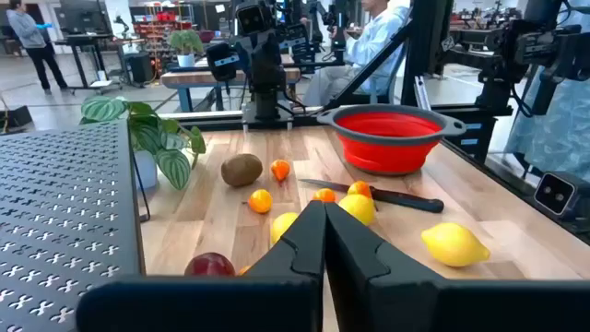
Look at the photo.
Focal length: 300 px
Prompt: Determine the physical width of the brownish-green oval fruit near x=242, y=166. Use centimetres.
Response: 6.7

